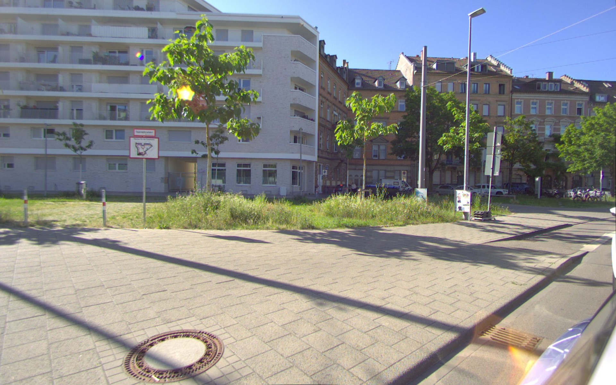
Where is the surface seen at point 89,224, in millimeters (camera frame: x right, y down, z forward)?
(-5764, 927, 8575)

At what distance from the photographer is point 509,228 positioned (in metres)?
11.0

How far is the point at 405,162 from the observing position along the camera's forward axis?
49988mm

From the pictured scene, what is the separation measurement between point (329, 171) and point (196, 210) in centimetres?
3348

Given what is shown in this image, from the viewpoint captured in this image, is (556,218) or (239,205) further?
(556,218)

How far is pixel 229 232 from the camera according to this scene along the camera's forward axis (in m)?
8.12

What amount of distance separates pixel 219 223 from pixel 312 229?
267 centimetres

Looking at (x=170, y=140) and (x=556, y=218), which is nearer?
(x=556, y=218)

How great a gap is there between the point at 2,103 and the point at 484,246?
45286 mm

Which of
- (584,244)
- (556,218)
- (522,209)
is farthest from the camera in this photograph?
(522,209)

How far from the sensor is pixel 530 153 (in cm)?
3327

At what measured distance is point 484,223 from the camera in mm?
11970

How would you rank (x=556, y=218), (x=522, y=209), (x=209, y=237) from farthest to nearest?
(x=522, y=209) > (x=556, y=218) > (x=209, y=237)

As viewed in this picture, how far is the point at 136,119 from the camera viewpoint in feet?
110

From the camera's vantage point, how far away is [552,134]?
168ft

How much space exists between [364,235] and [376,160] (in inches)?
1688

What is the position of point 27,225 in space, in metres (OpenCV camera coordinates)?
(-7.08, 0.91, 8.16)

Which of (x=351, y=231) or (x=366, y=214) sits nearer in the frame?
(x=351, y=231)

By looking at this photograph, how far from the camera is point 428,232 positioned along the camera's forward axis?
936cm

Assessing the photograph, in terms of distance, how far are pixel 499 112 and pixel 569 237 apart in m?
48.2

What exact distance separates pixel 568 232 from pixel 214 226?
39.4 ft

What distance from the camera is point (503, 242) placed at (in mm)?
8381

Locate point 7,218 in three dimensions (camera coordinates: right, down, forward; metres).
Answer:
(-8.48, 0.82, 9.12)
